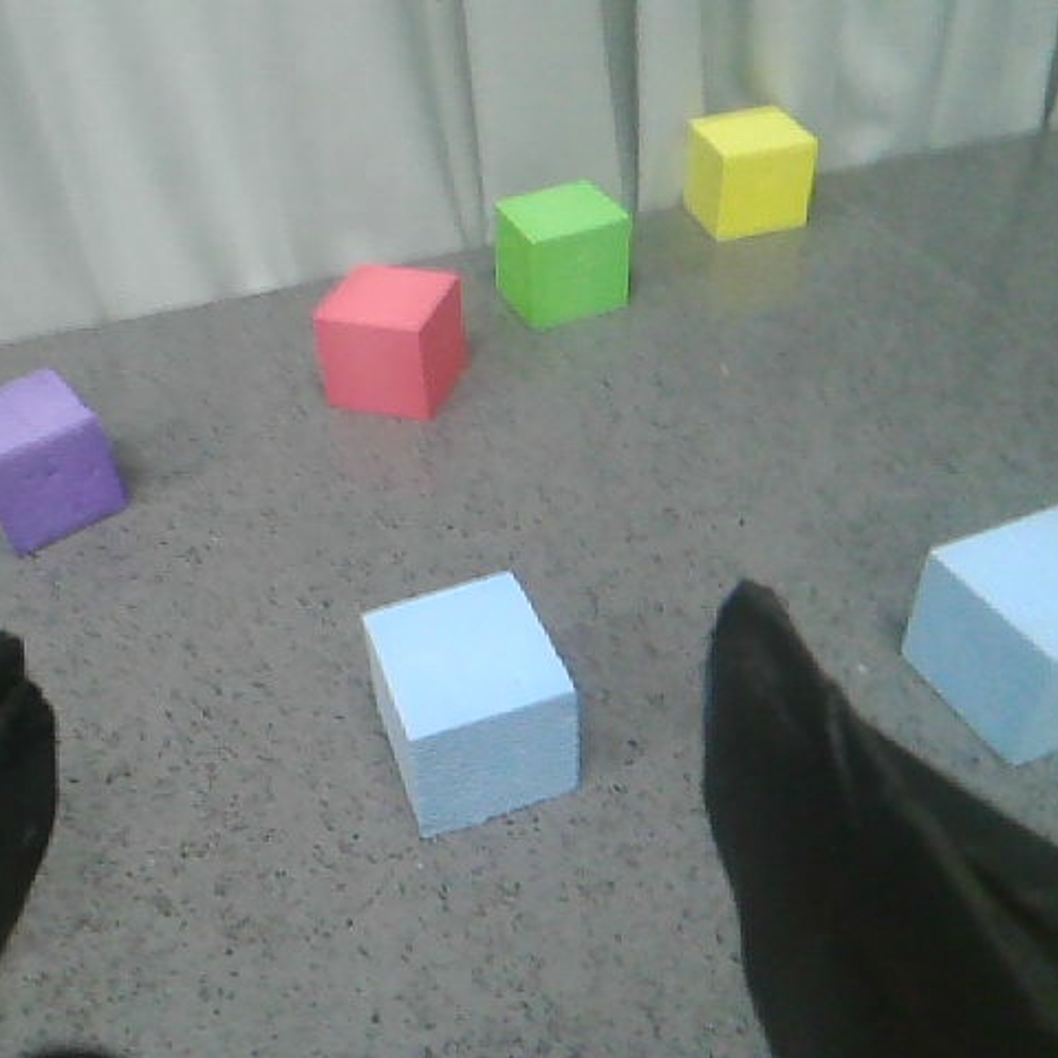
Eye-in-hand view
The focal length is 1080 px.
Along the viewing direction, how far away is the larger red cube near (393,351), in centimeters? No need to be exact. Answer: 56 cm
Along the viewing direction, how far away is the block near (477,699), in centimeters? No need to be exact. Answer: 36 cm
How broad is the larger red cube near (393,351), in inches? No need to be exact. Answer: 3 in
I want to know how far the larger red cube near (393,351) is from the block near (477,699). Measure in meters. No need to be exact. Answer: 0.24 m
